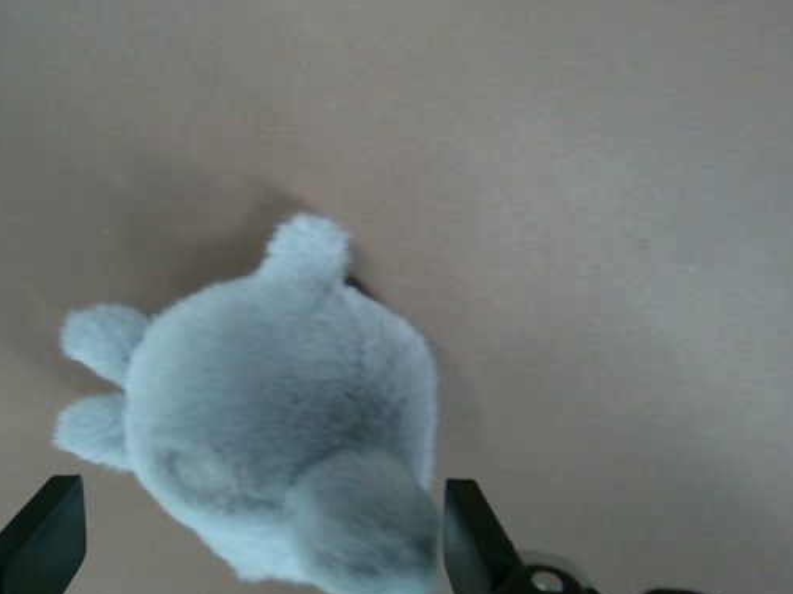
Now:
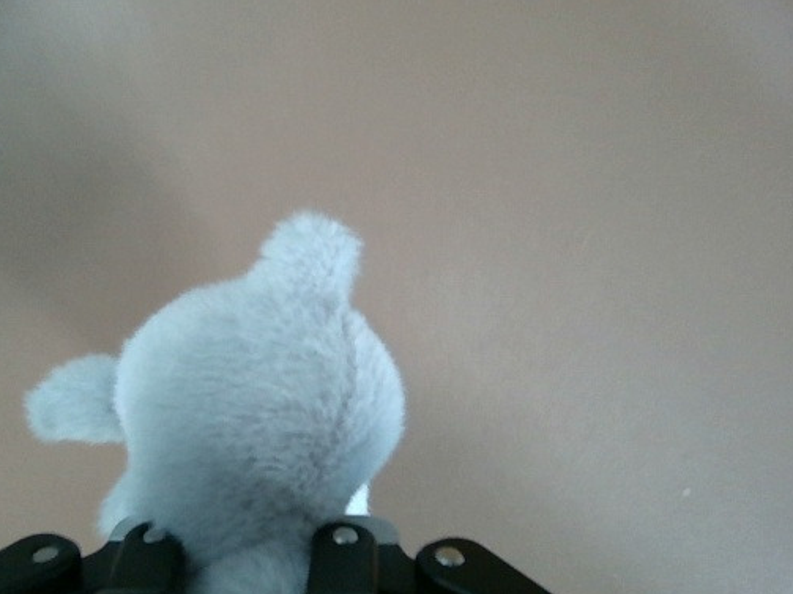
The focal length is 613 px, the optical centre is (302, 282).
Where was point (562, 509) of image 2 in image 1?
out of view
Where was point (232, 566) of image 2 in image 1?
moved
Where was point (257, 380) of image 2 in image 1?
moved
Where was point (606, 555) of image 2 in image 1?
out of view
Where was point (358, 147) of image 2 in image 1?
out of view
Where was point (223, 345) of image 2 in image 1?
moved
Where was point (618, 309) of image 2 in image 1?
out of view
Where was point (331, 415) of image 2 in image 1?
moved
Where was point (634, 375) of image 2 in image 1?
out of view
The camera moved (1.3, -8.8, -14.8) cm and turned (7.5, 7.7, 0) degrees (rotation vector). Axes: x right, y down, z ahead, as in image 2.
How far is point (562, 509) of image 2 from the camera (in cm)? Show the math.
Same point in image 1: out of view, so can't triangulate
Depth ≈ 35.7 cm
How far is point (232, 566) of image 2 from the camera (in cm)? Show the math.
Same point in image 1: it moved, so can't triangulate
Depth ≈ 11.1 cm
